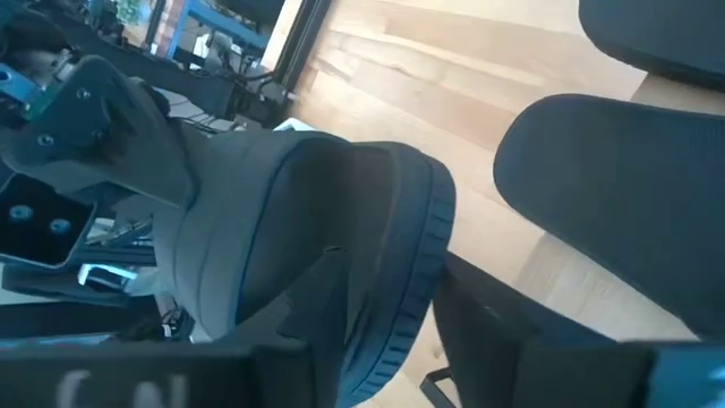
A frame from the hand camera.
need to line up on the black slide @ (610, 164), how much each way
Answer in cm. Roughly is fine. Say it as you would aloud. eleven centimetres to the right / one centimetre up
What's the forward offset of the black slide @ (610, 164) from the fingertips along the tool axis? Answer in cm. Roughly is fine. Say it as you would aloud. eight centimetres
